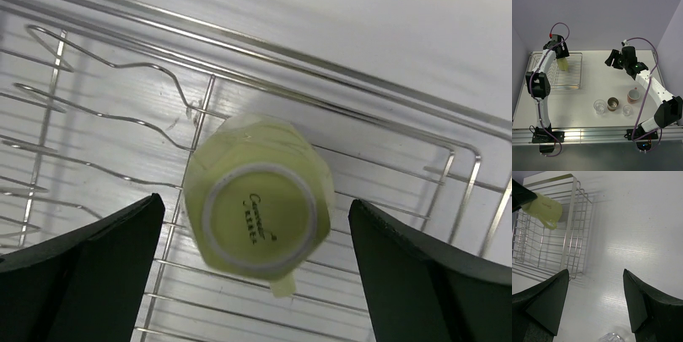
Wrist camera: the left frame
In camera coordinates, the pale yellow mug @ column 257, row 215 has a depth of 14 centimeters.
